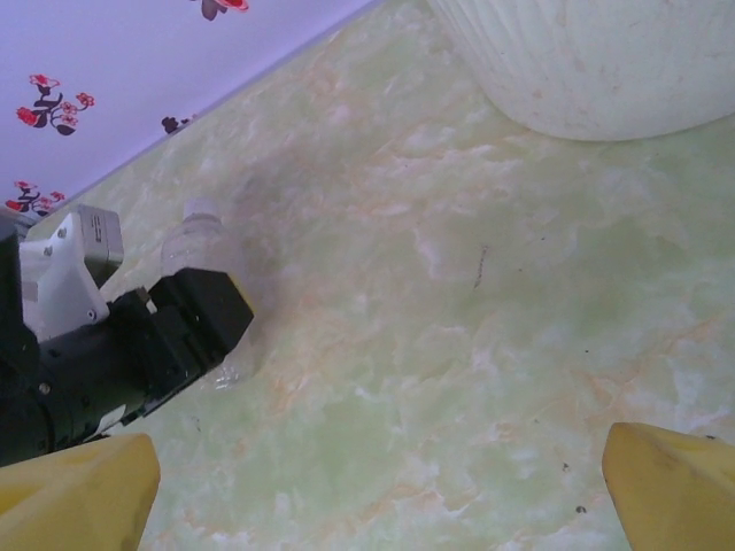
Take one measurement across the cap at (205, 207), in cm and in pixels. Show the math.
Actual size ≈ 2.8 cm
Edge pixels: (185, 207), (217, 207)
Apparent size = 217 − 185 = 32 px
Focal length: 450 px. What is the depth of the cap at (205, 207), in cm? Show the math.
Distance from the camera = focal length × actual size ÷ apparent size = 450 × 2.8 ÷ 32 = 39.4 cm
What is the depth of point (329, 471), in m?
0.27
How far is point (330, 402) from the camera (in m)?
0.29
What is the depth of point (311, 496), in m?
0.27
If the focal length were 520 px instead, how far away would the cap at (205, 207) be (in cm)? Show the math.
Distance from the camera = focal length × actual size ÷ apparent size = 520 × 2.8 ÷ 32 = 45.5 cm
